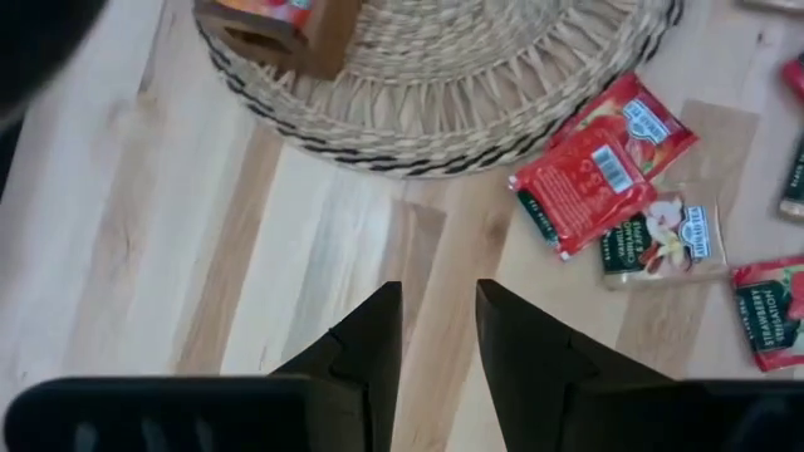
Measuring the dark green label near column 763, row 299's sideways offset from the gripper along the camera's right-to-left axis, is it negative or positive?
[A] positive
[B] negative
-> B
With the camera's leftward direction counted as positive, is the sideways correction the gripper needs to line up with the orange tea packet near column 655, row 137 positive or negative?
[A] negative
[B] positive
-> A
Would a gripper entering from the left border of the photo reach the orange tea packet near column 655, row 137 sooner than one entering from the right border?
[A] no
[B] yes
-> A
